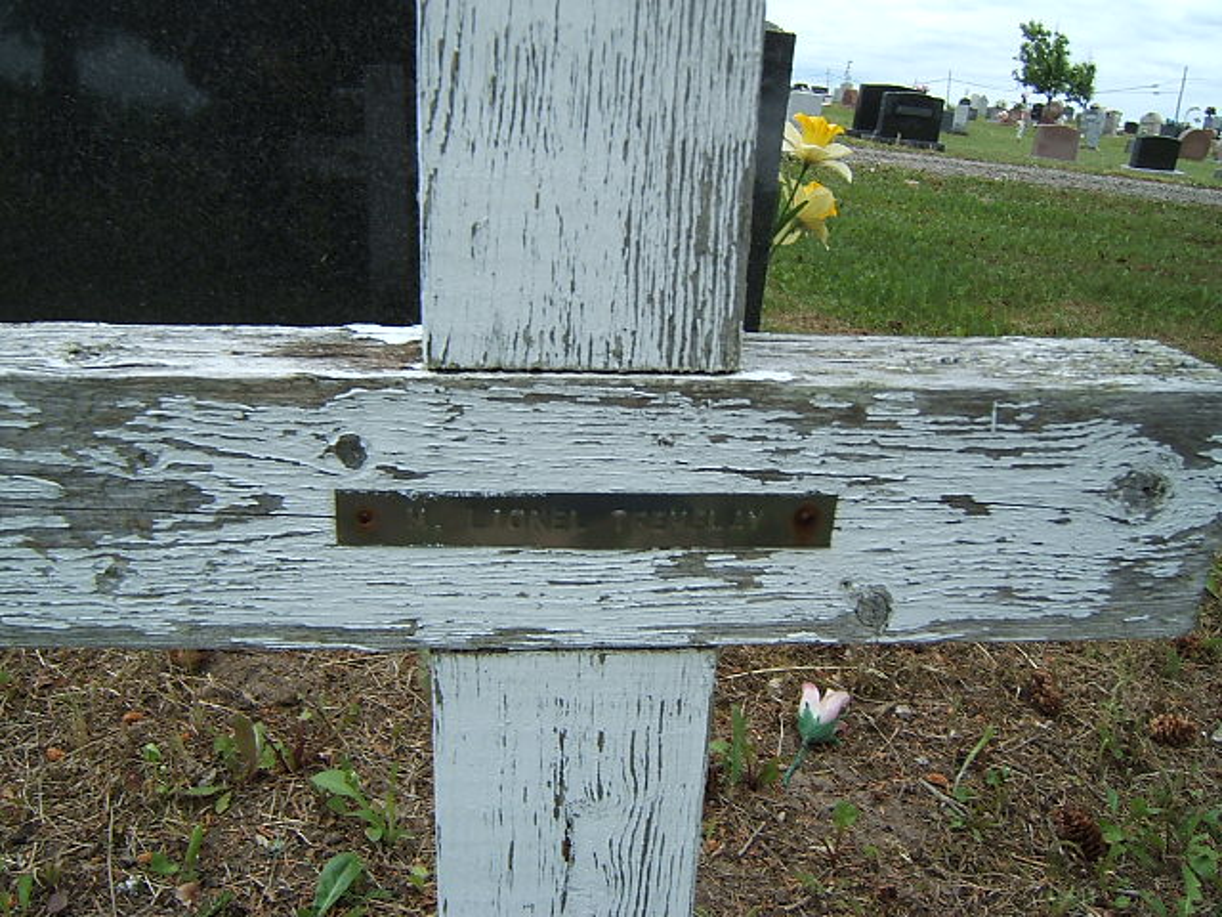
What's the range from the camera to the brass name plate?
Looks like 52.9 cm.

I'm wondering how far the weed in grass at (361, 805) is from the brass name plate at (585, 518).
They're about 32.7 cm apart.

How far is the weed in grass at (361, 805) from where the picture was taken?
I'd say 79.8 cm.

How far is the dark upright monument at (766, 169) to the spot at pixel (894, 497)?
Approximately 63.7 cm.

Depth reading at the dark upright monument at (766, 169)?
The dark upright monument at (766, 169) sits about 113.5 cm away.

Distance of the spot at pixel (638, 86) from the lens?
I'd estimate 50.3 cm.

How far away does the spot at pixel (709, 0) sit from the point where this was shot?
Estimated at 50.0 cm.

